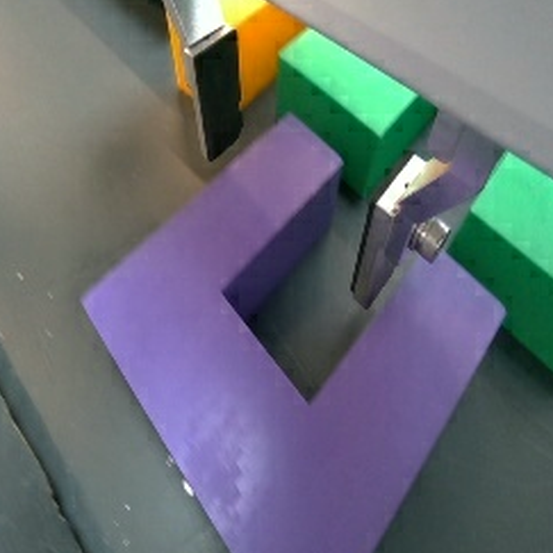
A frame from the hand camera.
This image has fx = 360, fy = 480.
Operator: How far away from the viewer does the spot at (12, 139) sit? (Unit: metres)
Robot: 0.183 m
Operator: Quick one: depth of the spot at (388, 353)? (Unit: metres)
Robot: 0.110 m
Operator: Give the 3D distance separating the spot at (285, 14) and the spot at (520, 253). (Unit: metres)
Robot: 0.145 m
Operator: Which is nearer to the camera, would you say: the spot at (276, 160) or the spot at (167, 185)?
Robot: The spot at (276, 160)
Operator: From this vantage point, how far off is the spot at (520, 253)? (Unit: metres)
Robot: 0.128 m
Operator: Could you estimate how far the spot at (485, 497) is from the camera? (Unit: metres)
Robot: 0.122 m
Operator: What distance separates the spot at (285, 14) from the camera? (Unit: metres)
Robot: 0.192 m
